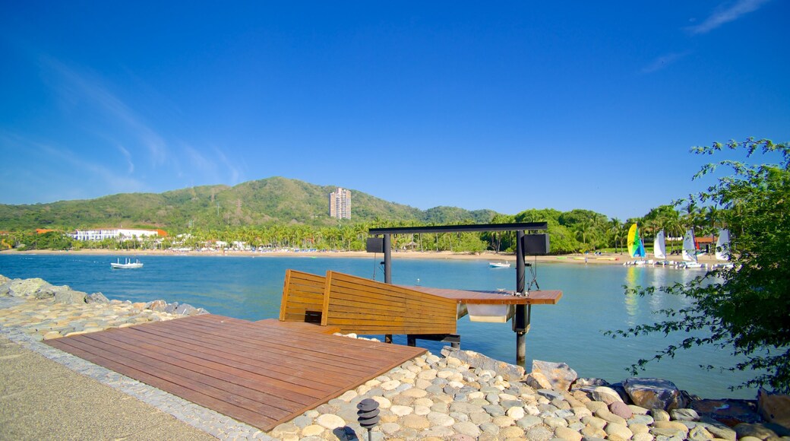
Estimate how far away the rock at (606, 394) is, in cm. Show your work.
Edges: (593, 389), (624, 402)
Physical span: about 37.4 cm
Apparent span = sqrt((624 - 593)^2 + (402 - 389)^2) = 34 px
Focal length: about 420 px
Distance = focal length * physical span / apparent span = 420 * 37.4 / 34 = 462.0 cm
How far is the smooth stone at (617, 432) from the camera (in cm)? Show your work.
Edges: (604, 428), (633, 434)
Physical span: about 26.6 cm
Apparent span = sqrt((633 - 604)^2 + (434 - 428)^2) = 30 px
Distance = focal length * physical span / apparent span = 420 * 26.6 / 30 = 372.4 cm
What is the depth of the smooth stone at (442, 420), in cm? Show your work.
Edges: (427, 418), (455, 420)
Physical span: about 26.3 cm
Apparent span = sqrt((455 - 427)^2 + (420 - 418)^2) = 28 px
Distance = focal length * physical span / apparent span = 420 * 26.3 / 28 = 394.5 cm
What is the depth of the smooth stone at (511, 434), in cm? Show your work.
Edges: (498, 434), (524, 434)
Physical span: about 23.0 cm
Apparent span = 524 - 498 = 26 px
Distance = focal length * physical span / apparent span = 420 * 23.0 / 26 = 371.5 cm
